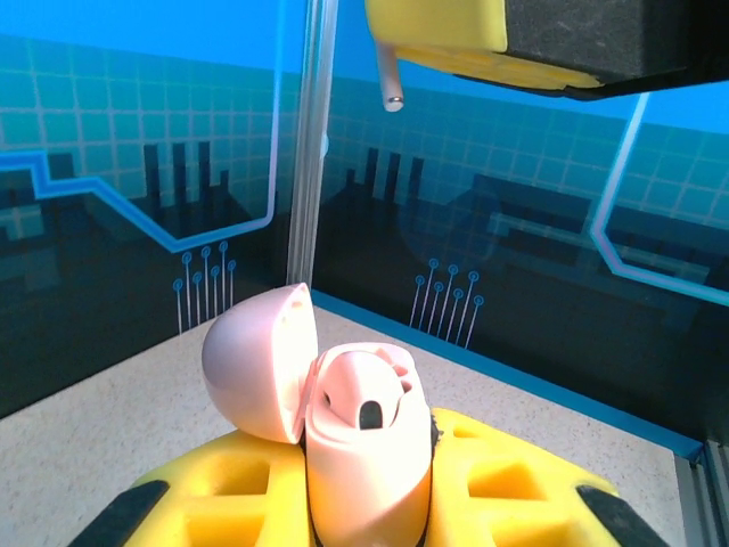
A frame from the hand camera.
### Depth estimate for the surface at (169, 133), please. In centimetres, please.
58.4 centimetres

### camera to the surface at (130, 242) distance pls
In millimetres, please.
582 millimetres

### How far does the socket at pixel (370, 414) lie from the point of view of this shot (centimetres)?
6.5 centimetres

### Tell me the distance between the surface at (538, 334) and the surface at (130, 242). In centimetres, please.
62.1 centimetres

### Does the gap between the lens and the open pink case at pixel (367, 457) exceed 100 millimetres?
No

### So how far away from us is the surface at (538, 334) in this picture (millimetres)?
715 millimetres

